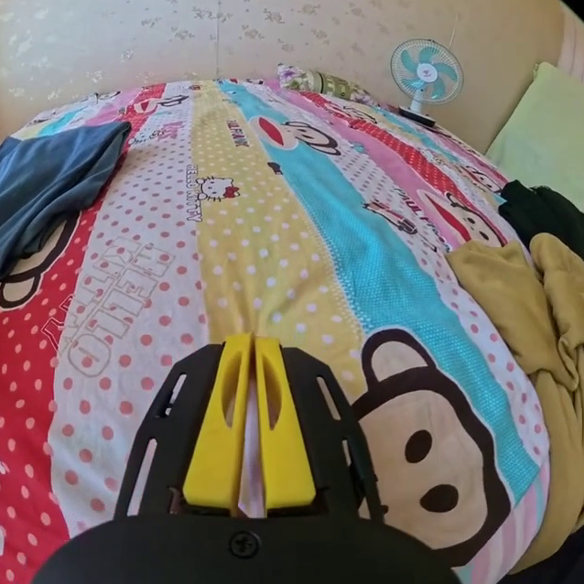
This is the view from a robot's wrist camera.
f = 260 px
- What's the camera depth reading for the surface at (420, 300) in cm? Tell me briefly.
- Looking through the camera, the surface at (420, 300) is about 26.0 cm away.
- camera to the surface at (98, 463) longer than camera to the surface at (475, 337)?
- No
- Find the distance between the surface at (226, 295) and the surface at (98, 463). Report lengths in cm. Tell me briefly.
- Going straight from the surface at (226, 295) to the surface at (98, 463) covers 16.2 cm.
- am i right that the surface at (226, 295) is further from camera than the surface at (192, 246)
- No
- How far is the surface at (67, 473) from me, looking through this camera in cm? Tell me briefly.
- Along the camera's viewing axis, the surface at (67, 473) is 9.5 cm out.
